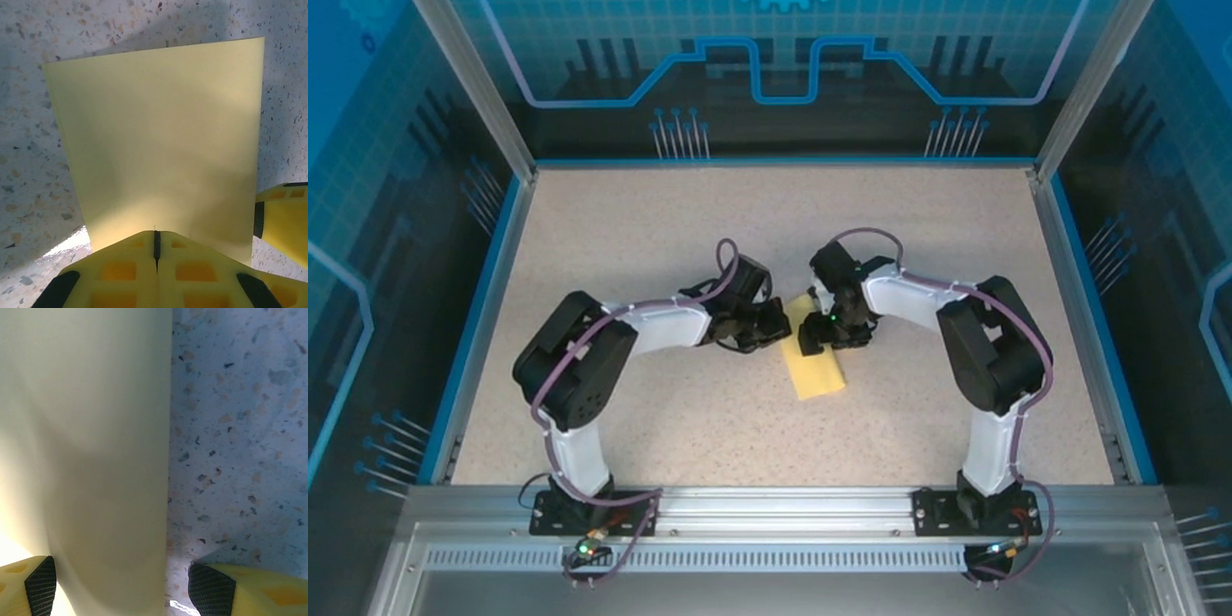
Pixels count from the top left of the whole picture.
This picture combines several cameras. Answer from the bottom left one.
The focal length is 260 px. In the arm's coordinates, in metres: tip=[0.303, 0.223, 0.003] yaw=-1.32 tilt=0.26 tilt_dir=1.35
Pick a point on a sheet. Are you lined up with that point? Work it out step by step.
Sheet: pixel (58, 442)
Going straight down, the gripper lands at: (129, 569)
Gap right in the picture ≈ -0.023 m
Gap up in the picture ≈ 0.045 m
Picture right, in the arm's axes = (cos(yaw), sin(yaw)) = (cos(-1.32), sin(-1.32)) = (0.248, -0.969)
Picture up, in the arm's axes = (-sin(yaw), cos(yaw)) = (0.969, 0.248)
Move = gap right × picture right + gap up × picture up = -0.023 × (0.248, -0.969) + 0.045 × (0.969, 0.248) = (0.038, 0.033) m
Target = tip + move = (0.303, 0.223) + (0.038, 0.033) = (0.341, 0.256) m
Length of the move = √(0.038² + 0.033²) = 0.050 m
Lined up (within 0.02 m)? 0.050 ≥ 0.02, so no
